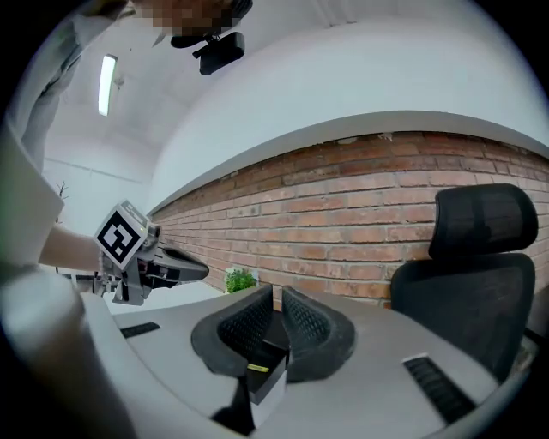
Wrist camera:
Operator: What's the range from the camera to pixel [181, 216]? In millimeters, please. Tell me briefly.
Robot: Looking through the camera, pixel [181, 216] is about 1225 millimetres away.
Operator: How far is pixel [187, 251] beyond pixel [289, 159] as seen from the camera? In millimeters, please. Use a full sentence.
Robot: The difference in camera distance, pixel [187, 251] minus pixel [289, 159], is 469 millimetres.
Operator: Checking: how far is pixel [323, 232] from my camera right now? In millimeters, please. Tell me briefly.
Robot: The scene depth at pixel [323, 232] is 452 millimetres.
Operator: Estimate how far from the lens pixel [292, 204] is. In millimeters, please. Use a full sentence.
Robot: The estimated depth of pixel [292, 204] from the camera is 537 millimetres.
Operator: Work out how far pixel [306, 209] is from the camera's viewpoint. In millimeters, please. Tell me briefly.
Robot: The range from the camera to pixel [306, 209] is 500 millimetres.
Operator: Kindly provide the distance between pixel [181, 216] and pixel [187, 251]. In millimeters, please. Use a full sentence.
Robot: The direct distance between pixel [181, 216] and pixel [187, 251] works out to 430 millimetres.
